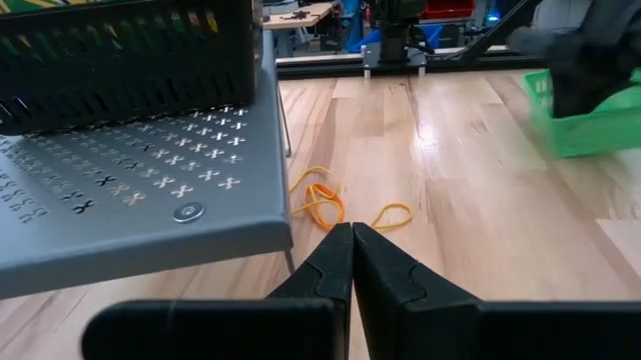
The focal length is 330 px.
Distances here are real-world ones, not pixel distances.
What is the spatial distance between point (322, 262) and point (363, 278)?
17 millimetres

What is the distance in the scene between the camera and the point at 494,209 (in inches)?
12.19

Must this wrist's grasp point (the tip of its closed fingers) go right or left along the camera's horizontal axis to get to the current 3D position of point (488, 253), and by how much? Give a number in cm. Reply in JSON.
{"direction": "right", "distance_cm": 12.7}

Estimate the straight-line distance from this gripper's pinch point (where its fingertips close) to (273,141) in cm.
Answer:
5.1

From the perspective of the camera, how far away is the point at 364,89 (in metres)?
0.611

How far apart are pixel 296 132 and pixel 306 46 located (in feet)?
7.077

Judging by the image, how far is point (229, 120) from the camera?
15.4 cm

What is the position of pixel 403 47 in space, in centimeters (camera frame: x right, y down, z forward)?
(15.8, -26.8, 63.9)

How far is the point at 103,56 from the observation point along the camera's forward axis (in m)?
0.140

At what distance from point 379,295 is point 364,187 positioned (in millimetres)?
292

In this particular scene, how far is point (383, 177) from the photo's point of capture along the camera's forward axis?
37.3cm

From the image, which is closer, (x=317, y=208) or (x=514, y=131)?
(x=317, y=208)

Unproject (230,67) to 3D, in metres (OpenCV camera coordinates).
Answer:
(-0.044, -0.055, 0.153)

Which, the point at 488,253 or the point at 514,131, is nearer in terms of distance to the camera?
the point at 488,253

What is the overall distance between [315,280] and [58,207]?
0.316ft

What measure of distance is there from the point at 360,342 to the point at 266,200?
6.41 inches

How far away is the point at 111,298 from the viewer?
0.273 m

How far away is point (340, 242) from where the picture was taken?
8.8 centimetres

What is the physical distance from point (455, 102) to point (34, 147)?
0.523 metres

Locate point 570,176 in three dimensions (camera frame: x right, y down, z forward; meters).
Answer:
(0.261, -0.007, 0.339)

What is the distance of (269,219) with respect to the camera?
93mm

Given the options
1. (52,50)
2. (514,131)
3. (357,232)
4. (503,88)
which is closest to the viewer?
(357,232)

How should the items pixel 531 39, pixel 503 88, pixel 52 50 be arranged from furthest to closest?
pixel 503 88, pixel 531 39, pixel 52 50

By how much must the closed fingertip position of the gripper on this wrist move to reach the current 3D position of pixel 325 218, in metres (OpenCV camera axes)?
(-0.008, 0.017, 0.217)

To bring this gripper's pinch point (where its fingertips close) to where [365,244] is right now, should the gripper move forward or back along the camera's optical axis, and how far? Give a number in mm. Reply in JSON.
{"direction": "back", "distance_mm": 23}

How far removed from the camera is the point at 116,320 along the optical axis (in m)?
0.034
